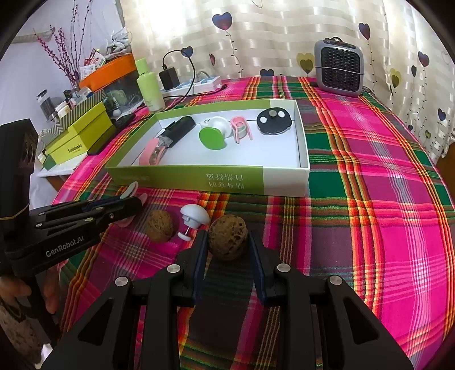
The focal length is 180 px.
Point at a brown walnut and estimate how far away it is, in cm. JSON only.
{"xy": [227, 240], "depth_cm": 10.7}
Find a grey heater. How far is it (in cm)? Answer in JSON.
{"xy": [338, 68], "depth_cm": 24.8}
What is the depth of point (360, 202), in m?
0.13
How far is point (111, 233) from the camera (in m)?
0.16
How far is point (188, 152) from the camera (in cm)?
22.8
